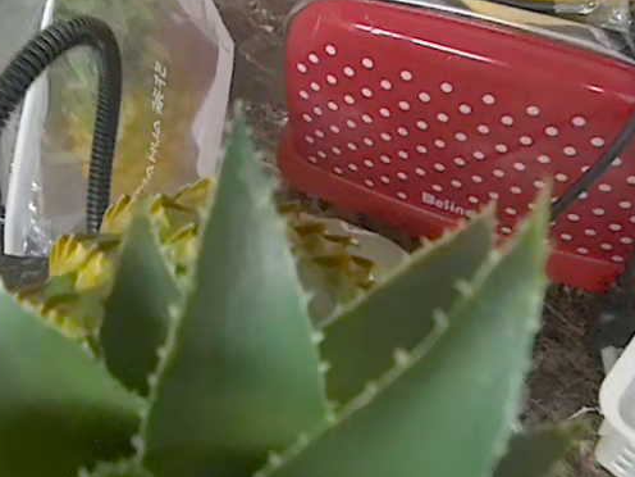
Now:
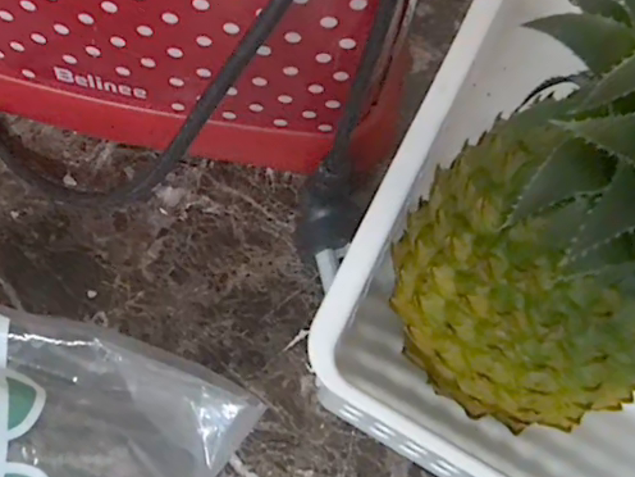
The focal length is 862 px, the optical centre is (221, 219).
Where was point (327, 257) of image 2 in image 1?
[609, 351]
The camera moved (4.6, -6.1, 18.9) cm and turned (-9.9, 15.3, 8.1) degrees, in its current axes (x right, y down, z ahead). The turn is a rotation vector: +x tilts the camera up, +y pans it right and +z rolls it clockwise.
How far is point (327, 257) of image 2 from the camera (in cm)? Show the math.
In image 1: (609, 351)
Lens distortion: small, but non-square pixels can throw off triangulation
Estimated depth: about 39.6 cm
